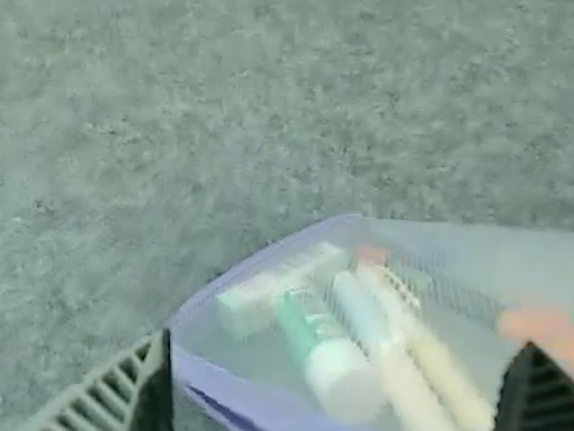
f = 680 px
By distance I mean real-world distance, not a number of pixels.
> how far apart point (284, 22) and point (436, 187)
12.8 cm
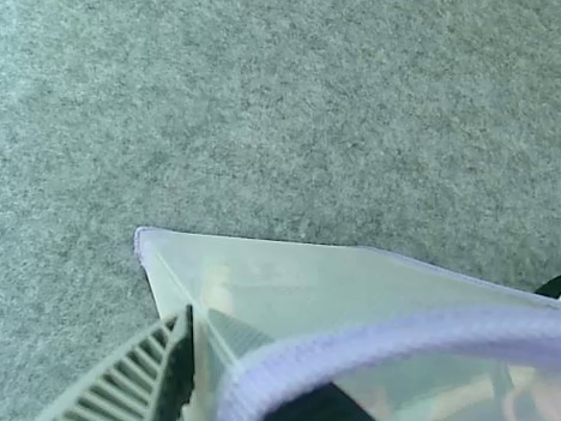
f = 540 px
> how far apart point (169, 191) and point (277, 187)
6.1 cm
